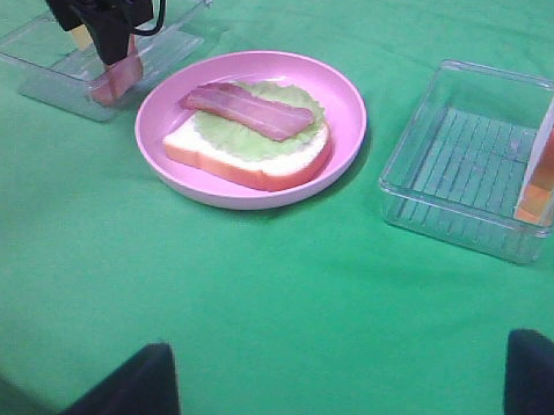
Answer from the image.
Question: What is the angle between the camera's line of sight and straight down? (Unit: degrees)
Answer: 43

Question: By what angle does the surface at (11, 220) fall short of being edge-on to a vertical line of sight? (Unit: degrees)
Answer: 90

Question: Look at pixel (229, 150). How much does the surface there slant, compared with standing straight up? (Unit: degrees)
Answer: 72

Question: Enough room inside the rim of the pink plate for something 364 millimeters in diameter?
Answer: no

